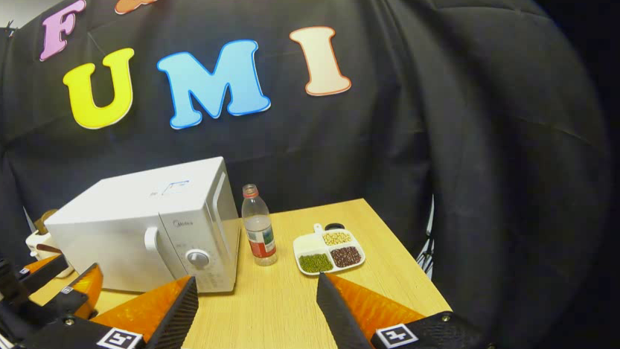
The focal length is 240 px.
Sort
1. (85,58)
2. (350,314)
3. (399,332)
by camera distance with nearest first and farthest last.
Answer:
(399,332), (350,314), (85,58)

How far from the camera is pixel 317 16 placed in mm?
693

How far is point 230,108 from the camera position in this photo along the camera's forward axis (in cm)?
72.2

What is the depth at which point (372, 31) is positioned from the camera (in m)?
0.729

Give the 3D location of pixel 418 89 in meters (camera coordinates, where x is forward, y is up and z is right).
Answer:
(0.723, 0.327, 0.395)

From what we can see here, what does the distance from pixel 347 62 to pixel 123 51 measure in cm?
81.0

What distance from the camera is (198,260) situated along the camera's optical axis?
13.95 inches

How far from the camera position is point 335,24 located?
2.334 feet

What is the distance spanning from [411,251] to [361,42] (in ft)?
3.185

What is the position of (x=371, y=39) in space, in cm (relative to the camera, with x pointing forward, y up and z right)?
(73.6, 56.1, 26.0)

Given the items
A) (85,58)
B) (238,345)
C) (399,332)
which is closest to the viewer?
(399,332)

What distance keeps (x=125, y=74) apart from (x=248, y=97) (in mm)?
467

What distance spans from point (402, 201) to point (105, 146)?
1.151 metres

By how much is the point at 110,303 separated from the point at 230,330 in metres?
0.296

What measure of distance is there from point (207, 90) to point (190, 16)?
1.127 feet

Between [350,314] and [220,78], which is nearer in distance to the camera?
[350,314]

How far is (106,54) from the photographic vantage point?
0.522 metres

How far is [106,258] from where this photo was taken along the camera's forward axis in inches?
12.30

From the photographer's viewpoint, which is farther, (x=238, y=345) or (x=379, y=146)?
(x=379, y=146)

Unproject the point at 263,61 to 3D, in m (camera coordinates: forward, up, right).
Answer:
(0.701, 0.429, -0.135)

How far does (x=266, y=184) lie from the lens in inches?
32.17

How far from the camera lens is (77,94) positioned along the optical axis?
520 millimetres

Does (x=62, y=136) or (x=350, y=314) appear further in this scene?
(x=62, y=136)
